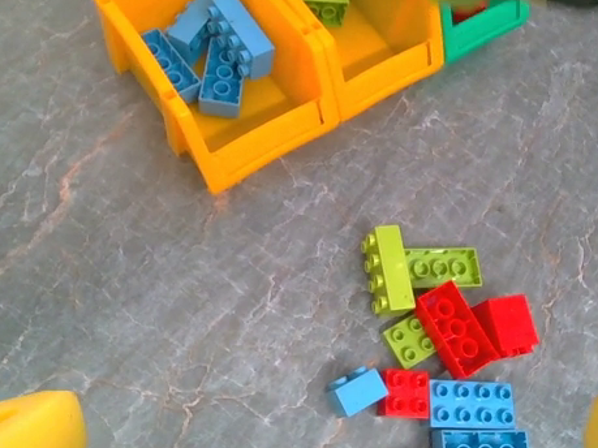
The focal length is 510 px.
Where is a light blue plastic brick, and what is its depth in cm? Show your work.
Position in the image: (459, 404)
Edges: (471, 427), (472, 381)
Size in pixels = sqrt((472 - 471)^2 + (427 - 381)^2) = 46 px
Physical size ≈ 3.1 cm
Depth = focal length * physical size / size in pixels = 510 * 3.1 / 46 = 34.4 cm
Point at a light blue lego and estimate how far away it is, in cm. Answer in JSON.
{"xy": [181, 74], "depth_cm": 41.7}
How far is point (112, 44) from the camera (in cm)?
39.5
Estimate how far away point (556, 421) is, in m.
0.389
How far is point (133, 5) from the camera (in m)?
0.400
